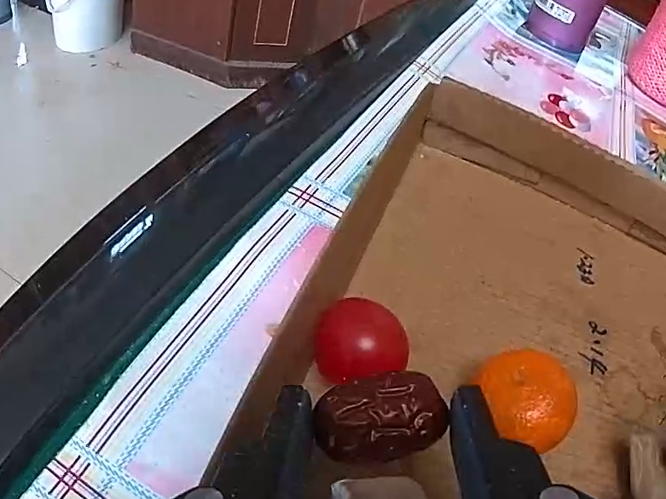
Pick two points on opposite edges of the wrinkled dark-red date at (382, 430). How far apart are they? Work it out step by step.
Real size ≈ 2.0 cm
Opposite edges: (369, 377), (390, 460)
Size in pixels = √((390 - 369)² + (460 - 377)²) = 86 px
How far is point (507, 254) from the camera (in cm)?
23.1
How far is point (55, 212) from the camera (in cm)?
107.6
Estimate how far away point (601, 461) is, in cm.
17.1
